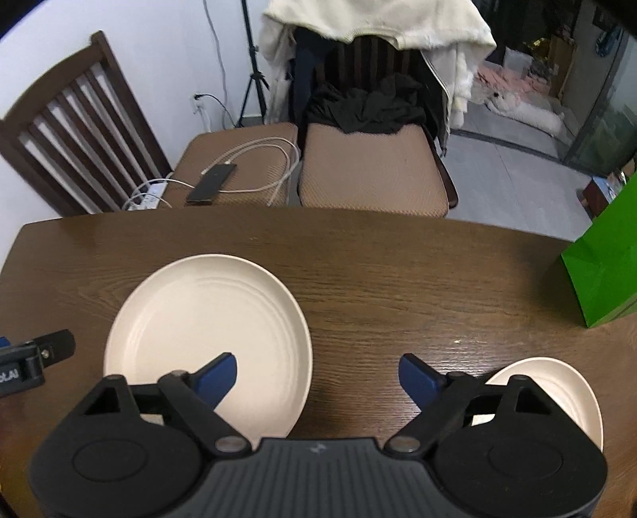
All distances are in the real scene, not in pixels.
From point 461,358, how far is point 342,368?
0.359ft

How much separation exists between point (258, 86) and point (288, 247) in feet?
3.901

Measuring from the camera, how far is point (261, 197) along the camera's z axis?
66.5 cm

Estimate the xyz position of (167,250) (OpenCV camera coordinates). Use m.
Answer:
(-0.175, -0.044, 0.307)

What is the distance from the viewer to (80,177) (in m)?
0.498

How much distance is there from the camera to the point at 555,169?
4.727 ft

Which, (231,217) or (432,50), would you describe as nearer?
(231,217)

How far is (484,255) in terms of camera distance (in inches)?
11.40

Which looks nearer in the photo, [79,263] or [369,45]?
[79,263]

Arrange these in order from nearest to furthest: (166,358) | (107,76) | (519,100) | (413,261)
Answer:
1. (166,358)
2. (413,261)
3. (107,76)
4. (519,100)

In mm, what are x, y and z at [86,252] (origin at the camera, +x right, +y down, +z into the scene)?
(-323, -50, 315)

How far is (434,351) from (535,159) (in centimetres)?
205.6

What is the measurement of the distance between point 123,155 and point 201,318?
0.693 meters

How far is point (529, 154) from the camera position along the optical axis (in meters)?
1.492

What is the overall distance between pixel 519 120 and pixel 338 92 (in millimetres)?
1881

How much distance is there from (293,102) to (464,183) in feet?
3.245

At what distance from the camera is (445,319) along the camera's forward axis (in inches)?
10.24

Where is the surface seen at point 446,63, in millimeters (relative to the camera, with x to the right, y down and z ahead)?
(376, -662, 629)

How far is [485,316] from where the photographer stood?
26.0cm

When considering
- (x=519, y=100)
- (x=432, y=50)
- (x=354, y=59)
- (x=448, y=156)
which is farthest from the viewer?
(x=519, y=100)

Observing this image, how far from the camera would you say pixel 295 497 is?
1.63 inches

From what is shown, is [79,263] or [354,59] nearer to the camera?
[79,263]

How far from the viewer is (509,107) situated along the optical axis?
62.82 inches
